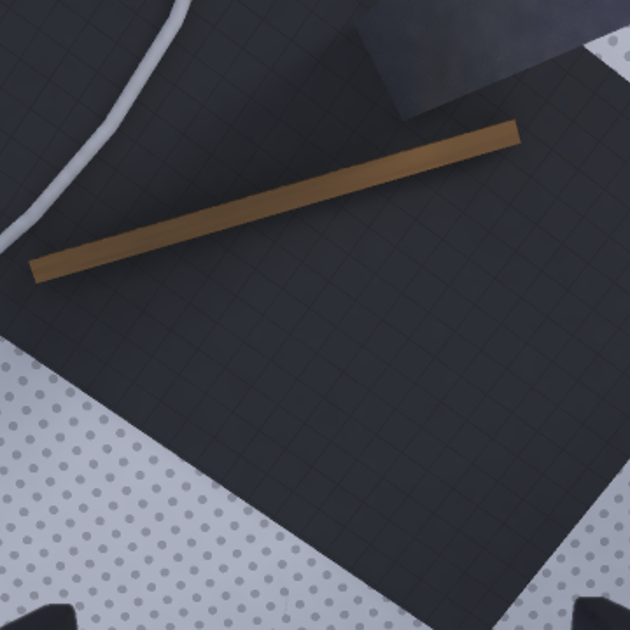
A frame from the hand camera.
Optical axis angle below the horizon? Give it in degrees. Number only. 80
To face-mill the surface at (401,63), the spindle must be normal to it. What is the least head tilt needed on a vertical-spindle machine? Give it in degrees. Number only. 76
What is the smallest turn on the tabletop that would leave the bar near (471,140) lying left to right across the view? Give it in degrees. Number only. 16
